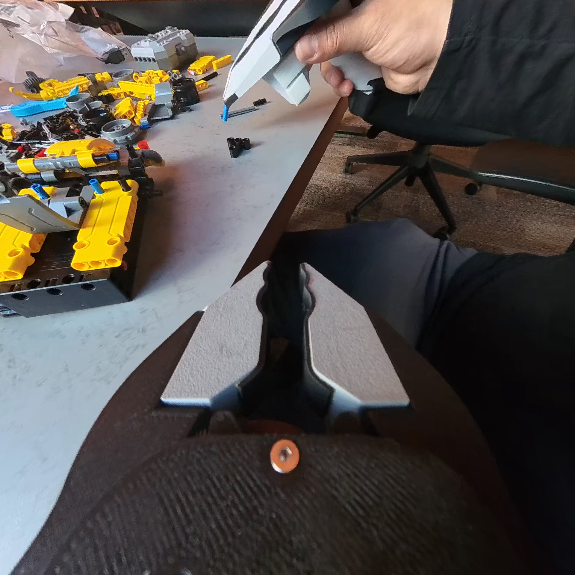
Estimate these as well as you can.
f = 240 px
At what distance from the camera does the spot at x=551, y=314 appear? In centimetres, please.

Approx. 13.6 cm

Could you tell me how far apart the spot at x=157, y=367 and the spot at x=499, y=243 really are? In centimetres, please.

Approx. 133.0 cm

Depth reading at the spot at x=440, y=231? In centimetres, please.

Approx. 100.3 cm

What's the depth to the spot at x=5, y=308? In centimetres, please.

Approx. 13.3 cm

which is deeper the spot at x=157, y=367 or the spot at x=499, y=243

The spot at x=499, y=243

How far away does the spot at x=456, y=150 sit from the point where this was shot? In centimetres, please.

Approx. 137.0 cm

